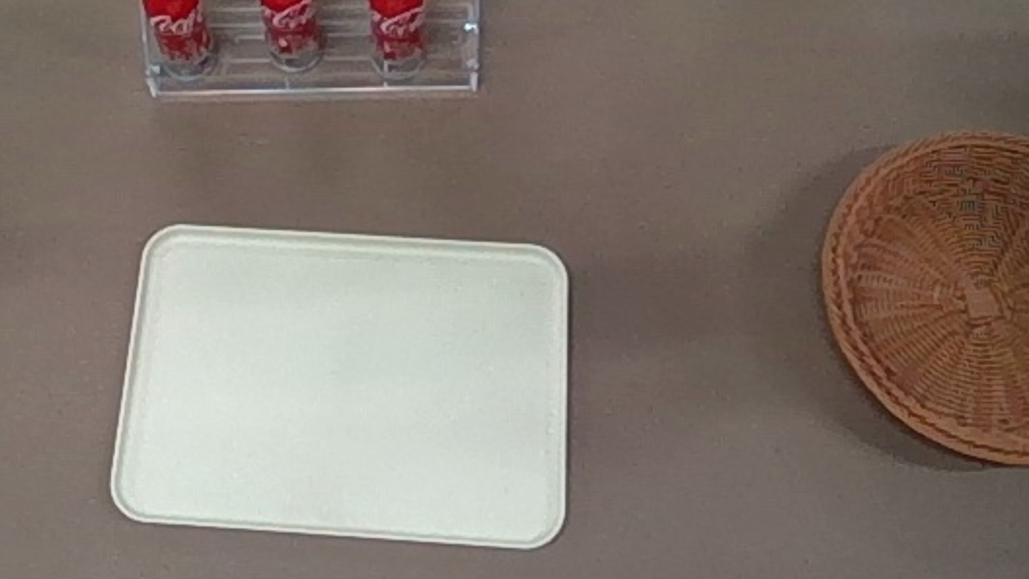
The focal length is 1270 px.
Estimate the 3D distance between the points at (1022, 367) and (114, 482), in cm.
75.6
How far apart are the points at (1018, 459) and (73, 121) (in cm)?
86.0
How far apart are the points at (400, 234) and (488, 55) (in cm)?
20.0
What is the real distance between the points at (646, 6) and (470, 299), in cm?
34.3
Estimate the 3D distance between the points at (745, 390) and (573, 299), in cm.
16.1
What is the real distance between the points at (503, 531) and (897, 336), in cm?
36.9
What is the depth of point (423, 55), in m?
1.195
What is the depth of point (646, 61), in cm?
119.0
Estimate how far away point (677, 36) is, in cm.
120.0
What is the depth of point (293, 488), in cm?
105.2
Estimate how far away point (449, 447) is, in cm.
106.2
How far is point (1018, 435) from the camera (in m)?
1.005
